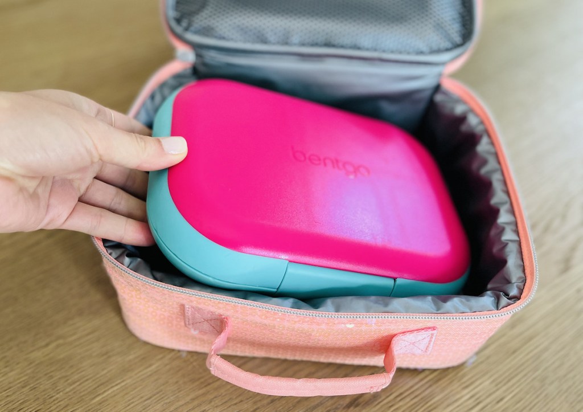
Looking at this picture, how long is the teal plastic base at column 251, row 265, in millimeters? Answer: Approximately 191 mm.
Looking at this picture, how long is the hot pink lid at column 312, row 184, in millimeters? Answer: Approximately 200 mm.
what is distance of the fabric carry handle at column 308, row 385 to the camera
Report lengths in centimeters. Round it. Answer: Depth: 44 cm.
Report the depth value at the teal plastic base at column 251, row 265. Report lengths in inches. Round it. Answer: About 18 in from the camera.
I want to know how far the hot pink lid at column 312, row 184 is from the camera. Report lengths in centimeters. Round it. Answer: About 48 cm from the camera.
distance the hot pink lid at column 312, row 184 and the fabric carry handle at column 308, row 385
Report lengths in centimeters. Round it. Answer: Roughly 12 cm in a straight line.
